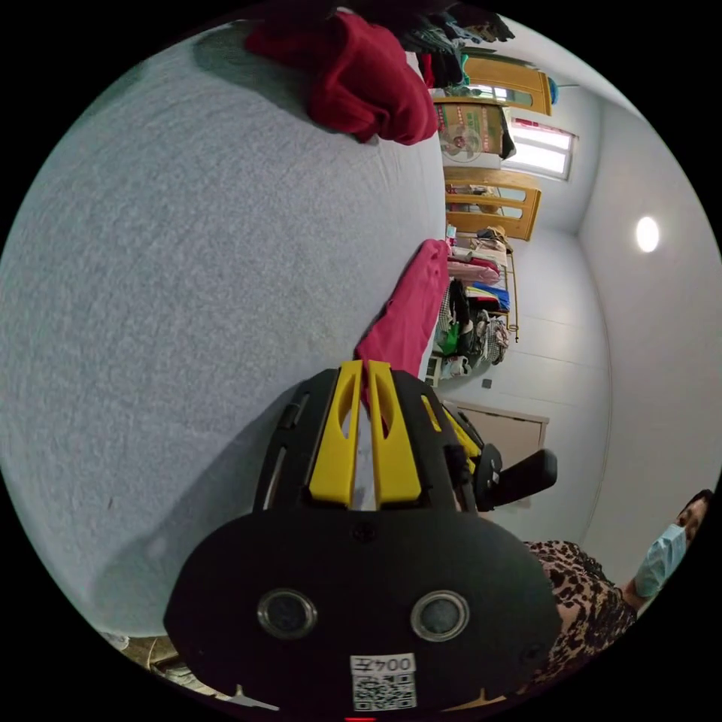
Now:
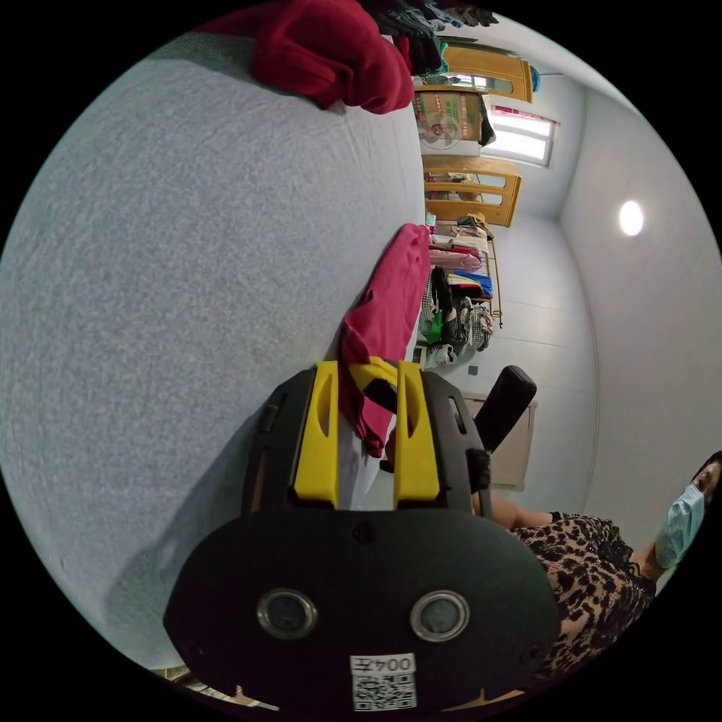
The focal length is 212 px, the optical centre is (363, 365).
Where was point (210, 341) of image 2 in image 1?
[284, 331]
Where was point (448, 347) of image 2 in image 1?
[463, 359]
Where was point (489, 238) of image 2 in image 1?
[509, 252]
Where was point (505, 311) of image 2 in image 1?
[521, 326]
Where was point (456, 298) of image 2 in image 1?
[473, 311]
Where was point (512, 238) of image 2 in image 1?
[531, 251]
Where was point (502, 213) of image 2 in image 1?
[521, 227]
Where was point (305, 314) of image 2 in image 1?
[345, 318]
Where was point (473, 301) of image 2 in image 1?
[490, 315]
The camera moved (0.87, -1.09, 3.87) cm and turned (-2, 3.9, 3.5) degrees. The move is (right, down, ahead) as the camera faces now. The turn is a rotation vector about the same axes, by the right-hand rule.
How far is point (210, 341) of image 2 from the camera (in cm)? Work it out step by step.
Same point in image 1: (284, 331)
Lens distortion: too large to triangulate
Depth: about 7.6 cm
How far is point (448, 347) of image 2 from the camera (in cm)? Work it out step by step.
Same point in image 1: (463, 359)
Lens distortion: small
Without the rotation = (463, 359) rotated by (2, -3.9, -3.5) degrees = (445, 346)
Shift in x = 445 - 448 = -3 px, too small to triangulate
Depth: about 198.6 cm
